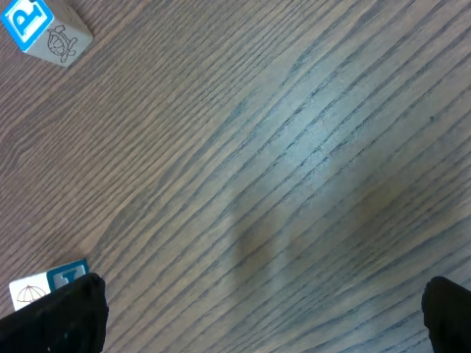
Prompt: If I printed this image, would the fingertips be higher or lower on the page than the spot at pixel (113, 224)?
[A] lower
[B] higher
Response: [A] lower

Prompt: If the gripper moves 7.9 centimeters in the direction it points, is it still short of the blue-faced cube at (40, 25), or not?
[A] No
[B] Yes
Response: [B] Yes

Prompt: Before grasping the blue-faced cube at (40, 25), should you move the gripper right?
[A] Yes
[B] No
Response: [B] No

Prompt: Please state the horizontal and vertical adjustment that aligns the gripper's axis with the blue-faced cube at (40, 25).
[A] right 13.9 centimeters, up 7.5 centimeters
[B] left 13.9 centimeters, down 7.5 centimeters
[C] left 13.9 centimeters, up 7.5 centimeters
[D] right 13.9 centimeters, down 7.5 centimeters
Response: [C] left 13.9 centimeters, up 7.5 centimeters

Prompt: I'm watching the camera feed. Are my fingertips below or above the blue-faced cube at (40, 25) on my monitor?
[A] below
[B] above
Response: [A] below

